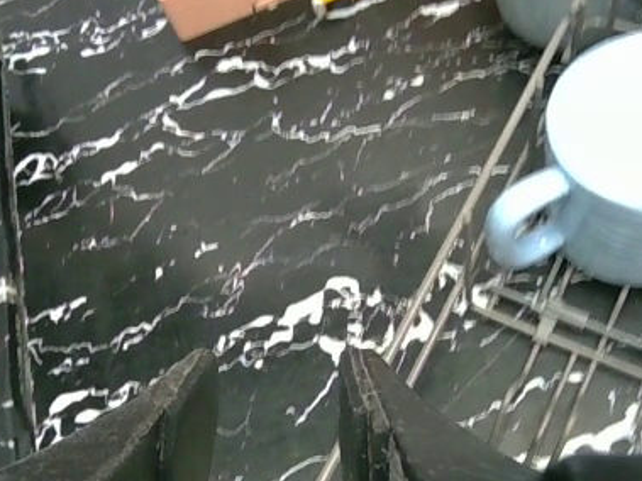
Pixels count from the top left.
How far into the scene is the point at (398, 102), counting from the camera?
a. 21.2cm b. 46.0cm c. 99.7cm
b
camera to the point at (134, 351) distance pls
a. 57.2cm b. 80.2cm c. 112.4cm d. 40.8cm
d
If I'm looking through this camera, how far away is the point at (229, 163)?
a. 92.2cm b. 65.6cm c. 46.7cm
c
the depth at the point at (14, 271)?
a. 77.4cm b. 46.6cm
b
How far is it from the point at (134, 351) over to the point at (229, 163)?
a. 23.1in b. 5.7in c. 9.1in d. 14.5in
b
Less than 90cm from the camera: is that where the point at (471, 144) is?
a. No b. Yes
b
